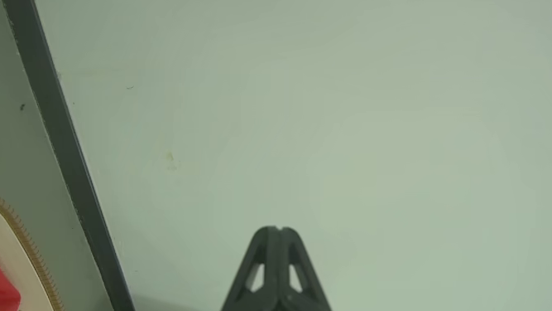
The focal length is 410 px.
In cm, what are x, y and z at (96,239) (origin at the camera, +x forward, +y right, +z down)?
(76.4, -34.9, 16.2)

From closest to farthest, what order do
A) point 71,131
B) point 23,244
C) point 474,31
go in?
point 23,244 < point 474,31 < point 71,131

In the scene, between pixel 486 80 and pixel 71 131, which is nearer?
pixel 486 80

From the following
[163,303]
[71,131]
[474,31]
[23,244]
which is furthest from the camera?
[163,303]

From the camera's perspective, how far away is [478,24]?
0.587 m

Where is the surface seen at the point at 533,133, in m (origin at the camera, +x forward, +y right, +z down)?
(0.622, 0.393, -0.032)

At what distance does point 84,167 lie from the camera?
71.6 cm

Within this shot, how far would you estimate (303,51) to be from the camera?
2.043ft

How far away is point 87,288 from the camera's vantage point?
0.767m

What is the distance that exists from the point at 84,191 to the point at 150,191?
12.5cm

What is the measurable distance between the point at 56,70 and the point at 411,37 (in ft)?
1.798

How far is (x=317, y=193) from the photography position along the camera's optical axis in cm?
69.0

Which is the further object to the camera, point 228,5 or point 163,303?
point 163,303

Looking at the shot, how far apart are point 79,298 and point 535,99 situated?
0.851 metres

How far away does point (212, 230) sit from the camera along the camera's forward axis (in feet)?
2.411

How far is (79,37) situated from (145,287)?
47.3 cm

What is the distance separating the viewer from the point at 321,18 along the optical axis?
1.989ft

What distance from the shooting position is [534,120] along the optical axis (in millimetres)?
616

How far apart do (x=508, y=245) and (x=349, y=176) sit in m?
0.307

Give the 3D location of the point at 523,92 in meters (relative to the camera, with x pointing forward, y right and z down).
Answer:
(0.606, 0.362, -0.091)

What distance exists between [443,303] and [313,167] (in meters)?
0.370

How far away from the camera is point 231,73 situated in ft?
2.109

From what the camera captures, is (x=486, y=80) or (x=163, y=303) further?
(x=163, y=303)
